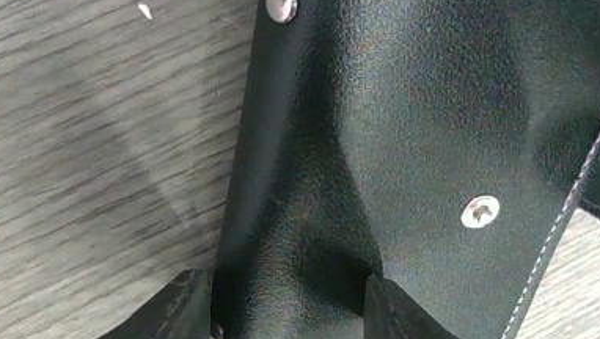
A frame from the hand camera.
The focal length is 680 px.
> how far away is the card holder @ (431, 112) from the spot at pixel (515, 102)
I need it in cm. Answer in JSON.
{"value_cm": 1.8}
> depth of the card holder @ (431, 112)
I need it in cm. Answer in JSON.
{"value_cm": 13.0}
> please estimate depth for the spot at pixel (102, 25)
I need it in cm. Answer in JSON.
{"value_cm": 12.3}
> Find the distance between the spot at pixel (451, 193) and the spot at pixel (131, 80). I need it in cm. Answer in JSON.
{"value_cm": 6.8}
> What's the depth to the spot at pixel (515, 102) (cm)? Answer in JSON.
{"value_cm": 13.5}
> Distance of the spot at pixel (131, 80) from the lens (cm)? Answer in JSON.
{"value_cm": 12.9}
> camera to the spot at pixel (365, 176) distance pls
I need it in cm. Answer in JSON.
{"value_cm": 13.3}
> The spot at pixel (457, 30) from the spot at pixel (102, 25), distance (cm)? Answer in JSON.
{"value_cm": 6.4}
